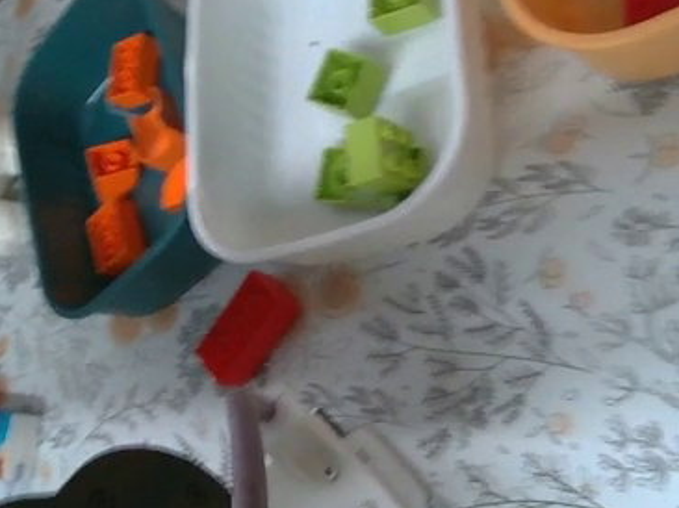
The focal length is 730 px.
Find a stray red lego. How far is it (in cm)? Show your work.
Pixel: (260, 312)
Opposite edges: (216, 378), (282, 282)
Size in pixels = √((282 - 216)² + (378 - 282)²) = 116 px
True size ≈ 6.9 cm
Depth = focal length · true size / size in pixels = 730 · 6.9 / 116 = 43.4 cm
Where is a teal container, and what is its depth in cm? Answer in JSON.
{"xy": [64, 115], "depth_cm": 59.0}
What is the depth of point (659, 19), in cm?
25.5
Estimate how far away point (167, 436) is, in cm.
47.4
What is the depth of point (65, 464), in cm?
54.3
